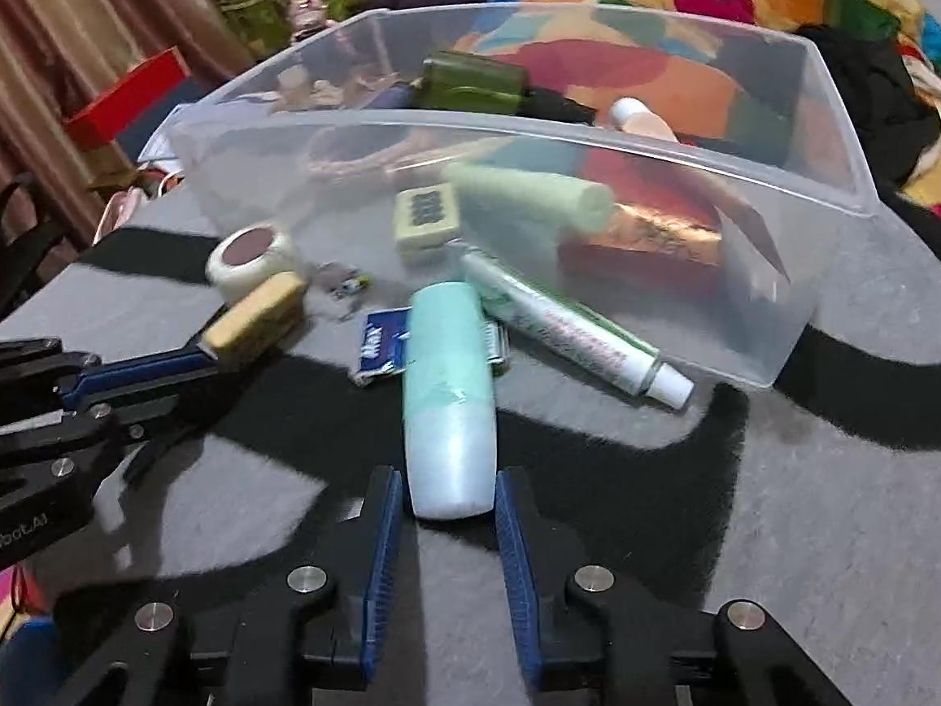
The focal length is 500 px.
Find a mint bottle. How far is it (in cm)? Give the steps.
Location: (449, 423)
Endpoints: (402, 403), (494, 398)
Apparent size = sqrt((494 - 402)^2 + (403 - 398)^2) = 92 px
True size ≈ 2.5 cm
Distance from the camera = focal length * true size / apparent size = 500 * 2.5 / 92 = 13.6 cm
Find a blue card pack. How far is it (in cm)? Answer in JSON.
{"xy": [384, 342], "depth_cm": 16.6}
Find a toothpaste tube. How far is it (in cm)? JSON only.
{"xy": [567, 329], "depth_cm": 14.1}
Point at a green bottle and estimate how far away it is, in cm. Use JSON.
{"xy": [473, 77], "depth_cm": 23.0}
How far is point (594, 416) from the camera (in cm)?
14.0
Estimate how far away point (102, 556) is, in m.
0.136
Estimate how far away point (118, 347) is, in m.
0.210
